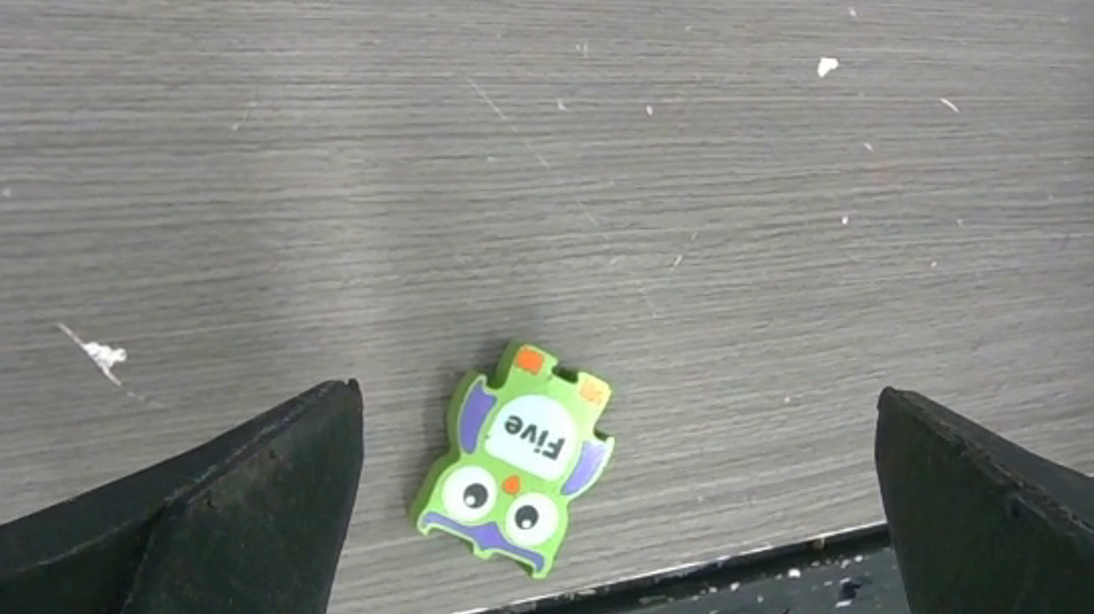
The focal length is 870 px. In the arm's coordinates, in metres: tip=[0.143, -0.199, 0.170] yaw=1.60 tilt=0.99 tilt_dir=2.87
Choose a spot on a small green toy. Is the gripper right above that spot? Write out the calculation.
Small green toy: pixel (520, 464)
Going straight down, the gripper lands at: (425, 385)
Gap right in the image ≈ 0.027 m
Gap up in the image ≈ -0.026 m
Image right, in the arm's axes = (cos(yaw), sin(yaw)) = (cos(1.60), sin(1.60)) = (-0.029, 1.000)
Image up, in the arm's axes = (-sin(yaw), cos(yaw)) = (-1.000, -0.029)
Move = gap right · image right + gap up · image up = 0.027 · (-0.029, 1.000) + (-0.026) · (-1.000, -0.029) = (0.025, 0.028) m
New position = tip + move = (0.143, -0.199) + (0.025, 0.028) = (0.168, -0.171) m
Distance to move = √(0.025² + 0.028²) = 0.038 m
Lined up (within 0.02 m)? 0.038 ≥ 0.02, so no
